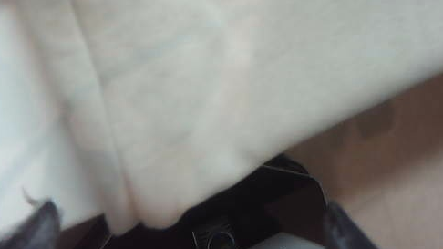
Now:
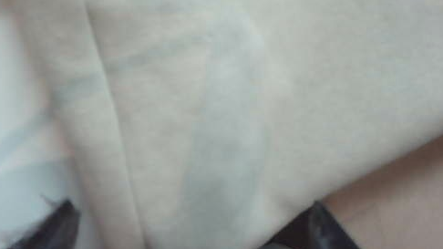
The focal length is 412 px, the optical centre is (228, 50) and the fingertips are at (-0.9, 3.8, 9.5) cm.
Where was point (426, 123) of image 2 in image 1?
[374, 87]
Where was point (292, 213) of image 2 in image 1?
[255, 162]
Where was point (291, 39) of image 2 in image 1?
[249, 19]
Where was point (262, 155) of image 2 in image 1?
[226, 115]
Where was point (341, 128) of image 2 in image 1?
[297, 92]
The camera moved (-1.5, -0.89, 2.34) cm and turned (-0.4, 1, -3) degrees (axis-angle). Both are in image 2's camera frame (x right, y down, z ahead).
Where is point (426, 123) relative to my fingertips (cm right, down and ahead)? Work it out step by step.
Same point in image 1: (374, 87)
Lens distortion: small
Corrected for the turn = (374, 87) rotated by (0.4, -1, 3) degrees = (364, 91)
Disparity in x = 364 - 426 = -62 px
Pixels from centre = 364 - 228 = 136 px
Depth = (focal length * move right - pixels from centre * move ahead) / disparity = (412 * (-1.5) - 136 * 2.34) / (-62) = (-618 - 318.24) / (-62) = -936.24 / (-62) = 15.1 cm
Right of the camera = (x - centre x) * depth / focal length = (426 - 228) * 15.1 / 412 = 7.3 cm
Down from the camera = (y - centre y) * depth / focal length = (123 - 50) * 15.1 / 412 = 2.7 cm
From the fingertips = (right, down, depth) - fingertips = (7.3, 2.7, 15.1) - (-0.9, 3.8, 9.5) = (8.2, -1.1, 5.6) cm
Is that point where the fingertips would close? no
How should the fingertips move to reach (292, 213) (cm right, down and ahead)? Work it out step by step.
Same point in image 1: (255, 162)
Lens distortion: small
Corrected for the turn = (255, 162) rotated by (0.4, -1, 3) degrees = (242, 160)
Disparity in y = 160 - 213 = -53 px
Pixels from centre = 160 - 50 = 110 px
Depth = (focal length * move down - pixels from centre * move ahead) / disparity = (412 * (-0.89) - 110 * 2.34) / (-53) = (-366.68 - 257.4) / (-53) = -624.08 / (-53) = 11.8 cm
Right of the camera = (x - centre x) * depth / focal length = (292 - 228) * 11.8 / 412 = 1.8 cm
Down from the camera = (y - centre y) * depth / focal length = (213 - 50) * 11.8 / 412 = 4.7 cm
From the fingertips = (right, down, depth) - fingertips = (1.8, 4.7, 11.8) - (-0.9, 3.8, 9.5) = (2.7, 0.9, 2.3) cm
Is that point where the fingertips would close? no
